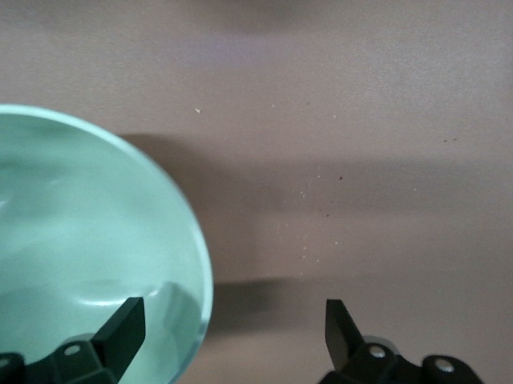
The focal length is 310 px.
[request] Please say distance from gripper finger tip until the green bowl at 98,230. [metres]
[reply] 0.085
